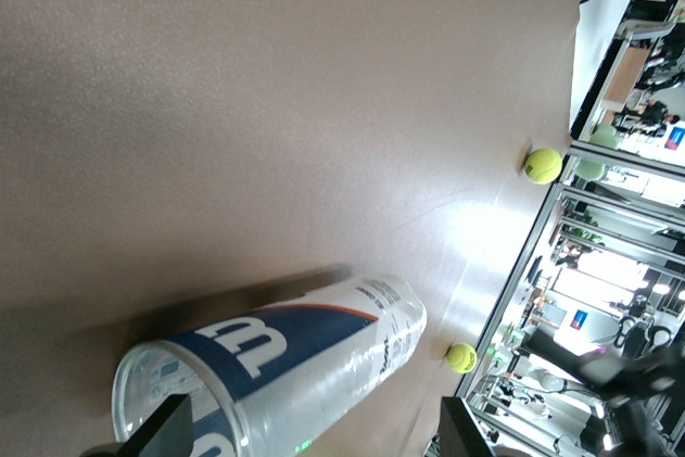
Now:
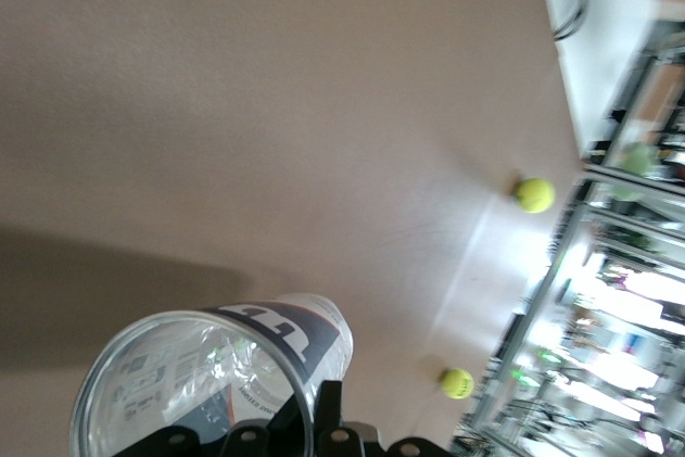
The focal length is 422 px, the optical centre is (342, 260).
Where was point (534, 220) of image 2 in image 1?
[532, 194]
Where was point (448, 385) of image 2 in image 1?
[456, 360]
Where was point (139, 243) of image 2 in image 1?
[262, 184]
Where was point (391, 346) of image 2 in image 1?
hidden
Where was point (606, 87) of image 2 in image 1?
[596, 62]
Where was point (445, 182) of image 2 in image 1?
[486, 146]
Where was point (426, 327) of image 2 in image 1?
[447, 301]
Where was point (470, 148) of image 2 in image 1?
[508, 111]
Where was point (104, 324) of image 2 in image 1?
[217, 286]
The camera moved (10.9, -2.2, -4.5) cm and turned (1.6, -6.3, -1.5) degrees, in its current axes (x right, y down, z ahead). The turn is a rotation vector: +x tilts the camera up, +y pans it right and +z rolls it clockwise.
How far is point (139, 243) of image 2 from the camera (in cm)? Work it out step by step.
Match in image 1: (262, 184)
Lens distortion: small
Corrected for the turn = (262, 184) rotated by (-1.6, 6.3, 1.5) degrees = (311, 196)
Parallax in x = 311 - 139 = 172 px
Pixels from centre = 311 - 342 = -31 px
Depth = (focal length × move right - pixels from centre × move ahead) / parallax = (422 × 10.9 - (-31) × (-4.5)) / 172 = (4599.8 - 139.5) / 172 = 4460.3 / 172 = 25.9 cm
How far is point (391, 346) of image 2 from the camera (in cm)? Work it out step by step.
Match in image 1: hidden, so can't triangulate
Depth ≈ 65.0 cm
